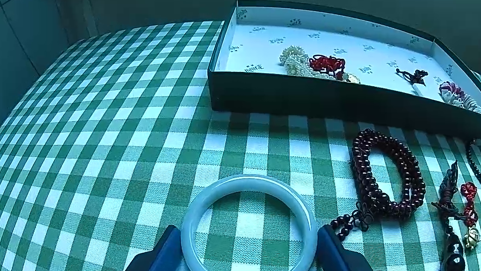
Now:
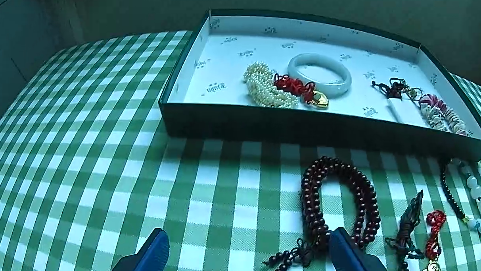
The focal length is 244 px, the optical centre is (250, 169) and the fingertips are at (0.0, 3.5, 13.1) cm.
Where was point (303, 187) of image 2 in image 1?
[354, 155]
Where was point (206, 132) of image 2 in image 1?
[252, 105]
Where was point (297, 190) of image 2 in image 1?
[346, 160]
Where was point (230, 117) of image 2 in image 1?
[279, 90]
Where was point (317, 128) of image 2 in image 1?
[358, 104]
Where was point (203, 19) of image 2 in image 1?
[231, 9]
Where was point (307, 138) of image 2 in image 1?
[349, 114]
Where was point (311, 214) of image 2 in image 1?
[367, 178]
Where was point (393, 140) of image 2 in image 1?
[423, 118]
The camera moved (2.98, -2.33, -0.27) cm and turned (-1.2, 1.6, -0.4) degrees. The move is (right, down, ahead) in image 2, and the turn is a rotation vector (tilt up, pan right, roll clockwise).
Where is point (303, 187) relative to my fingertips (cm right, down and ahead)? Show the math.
In image 1: (354, 155)
Lens distortion: too large to triangulate
Depth: about 15.1 cm
Right of the camera = (x - centre x) * depth / focal length = (303 - 250) * 15.1 / 244 = 3.3 cm
Down from the camera = (y - centre y) * depth / focal length = (187 - 169) * 15.1 / 244 = 1.1 cm
From the fingertips = (right, down, depth) - fingertips = (3.3, 1.1, 15.1) - (0.0, 3.5, 13.1) = (3.3, -2.4, 2.0) cm
Would the fingertips close on that exact spot? no
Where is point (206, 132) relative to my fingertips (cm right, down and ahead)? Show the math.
In image 1: (252, 105)
Lens distortion: small
With the camera's turn undone = (252, 105) rotated by (1.2, -1.6, 0.4) degrees = (246, 99)
Shift in x = 246 - 206 = 40 px
Pixels from centre = 246 - 250 = -4 px
Depth = (focal length * move right - pixels from centre * move ahead) / shift = (244 * 2.98 - (-4) * (-0.27)) / 40 = (727.12 - 1.08) / 40 = 726.04 / 40 = 18.2 cm
Right of the camera = (x - centre x) * depth / focal length = (206 - 250) * 18.2 / 244 = -3.3 cm
Down from the camera = (y - centre y) * depth / focal length = (132 - 169) * 18.2 / 244 = -2.8 cm
From the fingertips = (right, down, depth) - fingertips = (-3.3, -2.8, 18.2) - (0.0, 3.5, 13.1) = (-3.3, -6.3, 5.1) cm
Would the fingertips close on that exact spot? no
